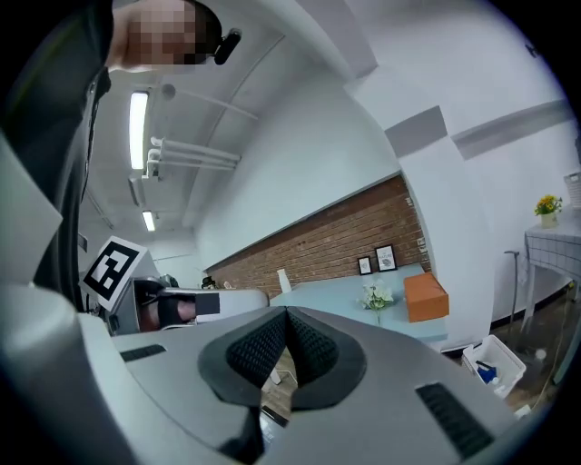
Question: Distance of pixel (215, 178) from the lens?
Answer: Pixel (215, 178) sits about 2.583 meters away.

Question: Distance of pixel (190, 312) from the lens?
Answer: Pixel (190, 312) sits about 0.099 meters away.

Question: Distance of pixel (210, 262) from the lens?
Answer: Pixel (210, 262) sits about 3.389 meters away.

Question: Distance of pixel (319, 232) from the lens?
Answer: Pixel (319, 232) sits about 1.368 meters away.

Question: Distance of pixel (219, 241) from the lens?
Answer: Pixel (219, 241) sits about 2.773 meters away.

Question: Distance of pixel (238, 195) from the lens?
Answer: Pixel (238, 195) sits about 2.059 meters away.

